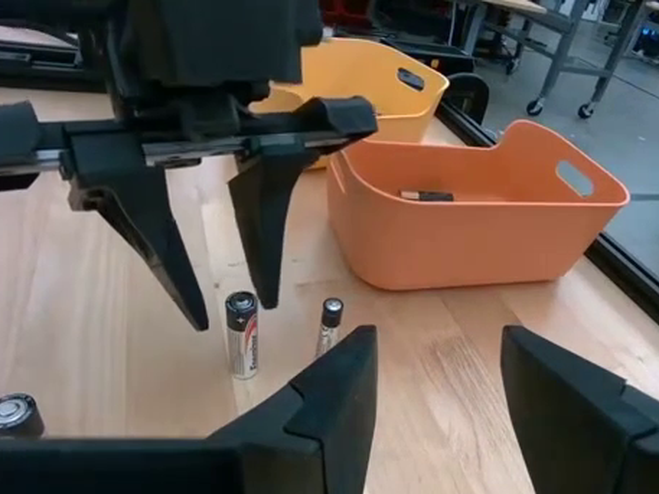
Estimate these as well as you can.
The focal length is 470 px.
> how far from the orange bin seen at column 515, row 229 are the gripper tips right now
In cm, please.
19.4
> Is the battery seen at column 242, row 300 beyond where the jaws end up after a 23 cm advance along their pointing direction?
no
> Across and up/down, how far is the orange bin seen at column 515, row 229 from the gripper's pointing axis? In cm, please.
6.1 to the right / 2.7 down
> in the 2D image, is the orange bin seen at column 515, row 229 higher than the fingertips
yes
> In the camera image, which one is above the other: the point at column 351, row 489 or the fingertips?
the fingertips
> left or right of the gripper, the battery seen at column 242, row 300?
left
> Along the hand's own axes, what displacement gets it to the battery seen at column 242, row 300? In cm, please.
8.1 to the left / 3.5 down / 9.7 forward
